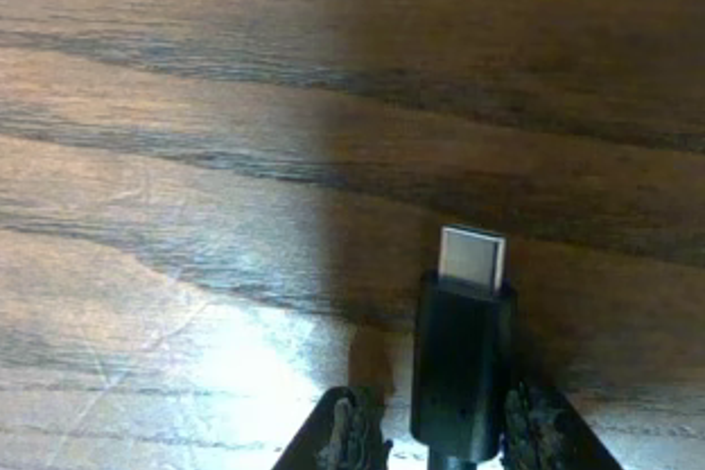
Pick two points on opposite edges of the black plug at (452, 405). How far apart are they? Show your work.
Actual span: about 1.1 cm
Endpoints: (413, 402), (503, 410)
Apparent span = sqrt((503 - 413)^2 + (410 - 402)^2) = 90 px
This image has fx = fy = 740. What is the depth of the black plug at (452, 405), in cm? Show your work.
Distance = focal length * actual span / apparent span = 740 * 1.1 / 90 = 9.0 cm
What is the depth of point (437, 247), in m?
0.09
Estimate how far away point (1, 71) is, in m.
0.10
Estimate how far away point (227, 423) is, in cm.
10.4
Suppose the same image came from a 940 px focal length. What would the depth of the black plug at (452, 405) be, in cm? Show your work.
Distance = focal length * actual span / apparent span = 940 * 1.1 / 90 = 11.5 cm
